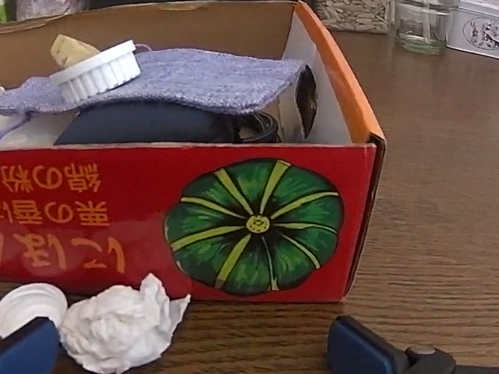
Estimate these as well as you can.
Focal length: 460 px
Relative to the box @ (x=84, y=220), is the camera's pointing error a leftward one?
A) no B) yes
A) no
Which side of the box @ (x=84, y=220) do I nudge, left or right, so it ends up farther from the middle of the image?
A) left B) right
B) right
Would you need to add to the white tissue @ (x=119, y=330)'s x-coordinate to reach the centre's x?
A) yes B) no
A) yes
